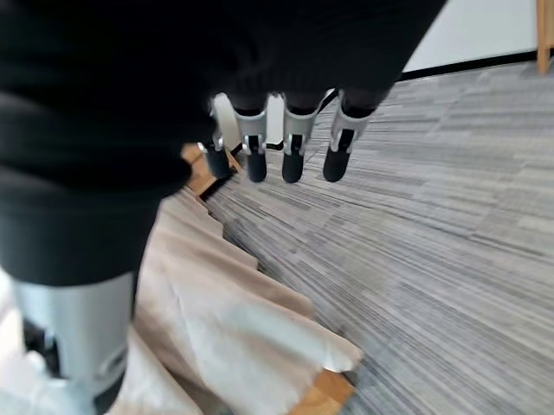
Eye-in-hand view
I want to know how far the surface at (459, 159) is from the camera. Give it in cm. The surface at (459, 159) has a depth from the camera of 86.0cm.
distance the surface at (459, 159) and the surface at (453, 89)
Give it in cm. The 3D distance between the surface at (459, 159) and the surface at (453, 89) comes to 45.3cm.
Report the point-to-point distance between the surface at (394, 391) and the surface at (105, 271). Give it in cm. The distance from the surface at (394, 391) to the surface at (105, 271) is 66.6cm.
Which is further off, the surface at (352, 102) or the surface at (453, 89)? Of the pair the surface at (352, 102) and the surface at (453, 89), the one farther out is the surface at (453, 89).
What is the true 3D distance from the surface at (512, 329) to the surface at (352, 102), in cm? The straight-line distance between the surface at (512, 329) and the surface at (352, 102) is 64.4cm.
